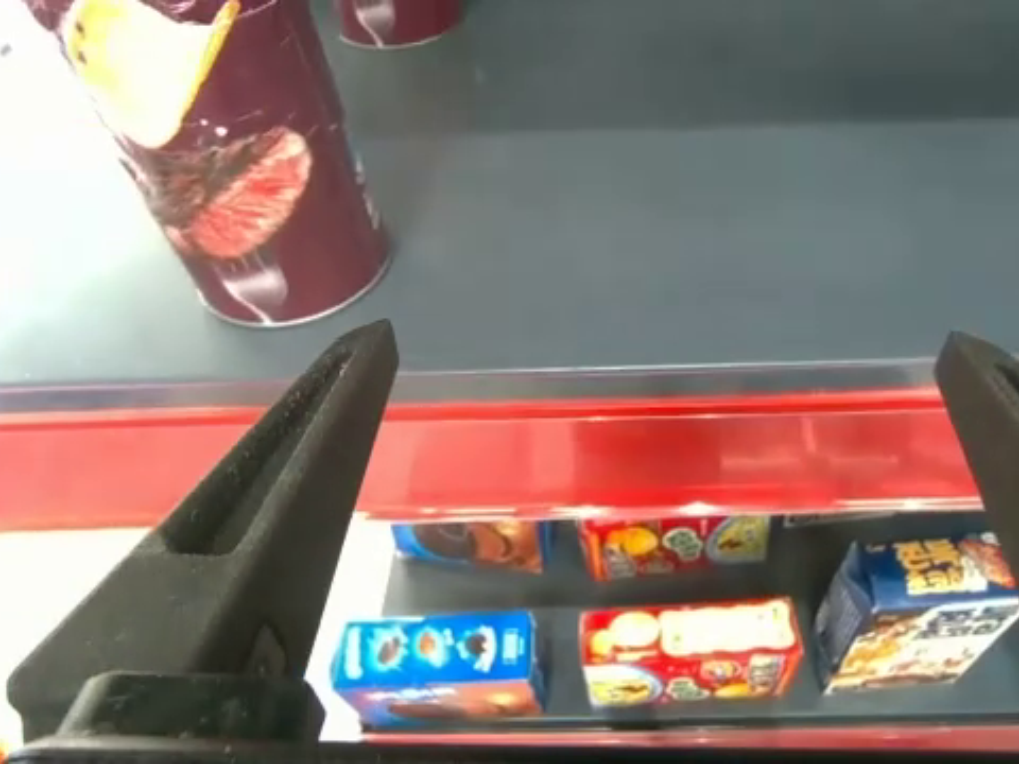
1. Which is it in the photo: is the orange box near (676, 654) to the left or to the right of the maroon can near (202, 71)?
Right
2. Which direction in the image, down or up, should the orange box near (676, 654) be moved toward the maroon can near (202, 71)?
Up
3. Does the orange box near (676, 654) have to move farther from or closer to the camera to get to the maroon can near (202, 71)?
Closer
